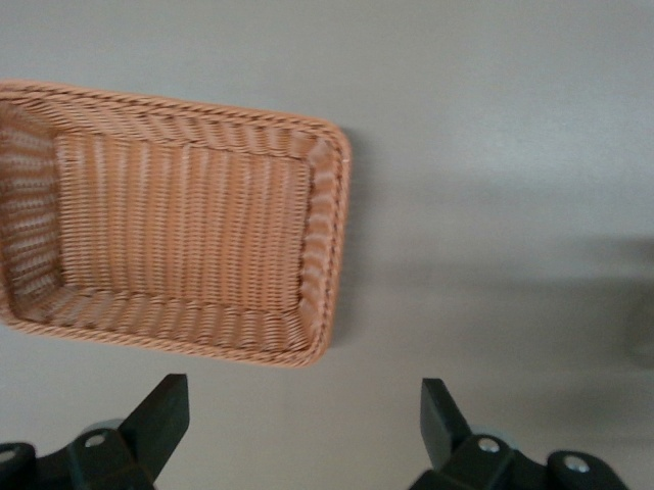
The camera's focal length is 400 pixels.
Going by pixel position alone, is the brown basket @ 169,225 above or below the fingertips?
above
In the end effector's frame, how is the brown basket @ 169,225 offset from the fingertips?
166 millimeters to the left, 65 millimeters up and 273 millimeters forward
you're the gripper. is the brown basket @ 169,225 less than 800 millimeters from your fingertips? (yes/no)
yes
